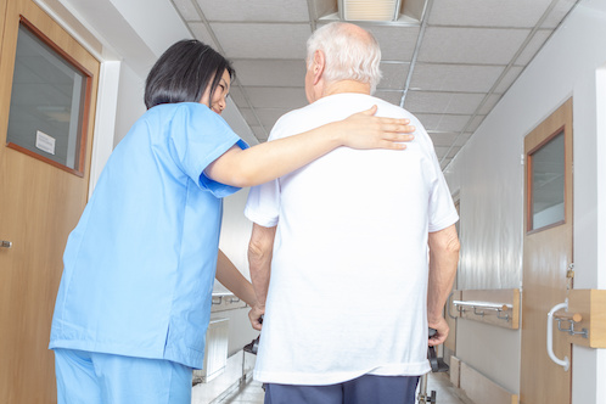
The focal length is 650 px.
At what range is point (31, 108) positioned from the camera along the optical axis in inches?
113

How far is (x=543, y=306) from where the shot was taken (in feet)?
13.5

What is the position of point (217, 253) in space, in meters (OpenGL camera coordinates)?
(-0.20, -0.12, -1.50)

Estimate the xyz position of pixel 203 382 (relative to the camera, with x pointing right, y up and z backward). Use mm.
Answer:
(-727, -1323, -4753)

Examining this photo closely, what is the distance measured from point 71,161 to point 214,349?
2367mm

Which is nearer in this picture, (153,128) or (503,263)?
(153,128)

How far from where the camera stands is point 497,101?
568cm

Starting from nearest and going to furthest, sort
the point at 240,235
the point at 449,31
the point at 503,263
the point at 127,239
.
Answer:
1. the point at 127,239
2. the point at 449,31
3. the point at 503,263
4. the point at 240,235

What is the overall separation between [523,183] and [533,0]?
147cm

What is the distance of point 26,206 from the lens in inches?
110

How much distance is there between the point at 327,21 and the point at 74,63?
1.62 meters

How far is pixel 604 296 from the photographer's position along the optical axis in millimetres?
3141

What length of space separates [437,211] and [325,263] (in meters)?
0.36

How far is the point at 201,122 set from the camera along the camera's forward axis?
1426 millimetres

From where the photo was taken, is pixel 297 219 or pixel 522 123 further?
pixel 522 123

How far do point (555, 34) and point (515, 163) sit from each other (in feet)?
3.91

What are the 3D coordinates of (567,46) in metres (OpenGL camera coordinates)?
(1.54, 0.91, -3.84)

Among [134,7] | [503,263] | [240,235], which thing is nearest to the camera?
[134,7]

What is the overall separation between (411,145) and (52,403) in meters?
2.51

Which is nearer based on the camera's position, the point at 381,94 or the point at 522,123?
the point at 522,123

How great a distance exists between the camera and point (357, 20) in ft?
13.6

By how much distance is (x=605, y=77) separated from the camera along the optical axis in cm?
334

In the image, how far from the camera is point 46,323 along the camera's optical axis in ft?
9.98
